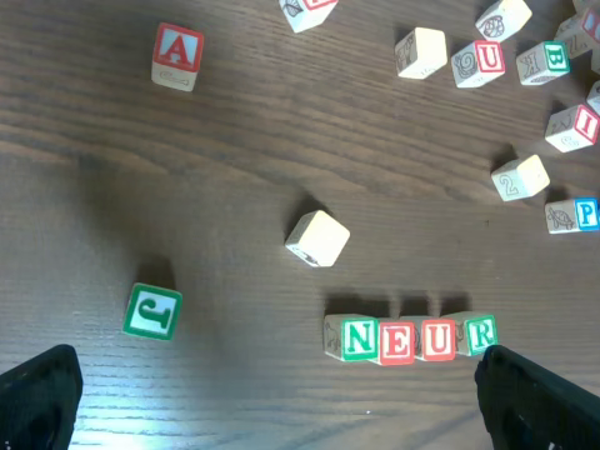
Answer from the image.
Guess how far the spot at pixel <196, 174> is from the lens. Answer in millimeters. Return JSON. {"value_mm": 291}
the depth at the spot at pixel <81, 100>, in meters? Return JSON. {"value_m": 0.267}
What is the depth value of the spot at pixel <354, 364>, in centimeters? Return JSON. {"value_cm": 32.2}
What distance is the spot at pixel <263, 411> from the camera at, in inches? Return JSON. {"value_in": 11.5}
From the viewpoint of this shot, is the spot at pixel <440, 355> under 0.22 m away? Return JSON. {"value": false}
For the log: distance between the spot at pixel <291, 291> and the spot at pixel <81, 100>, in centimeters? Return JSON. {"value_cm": 20.1}
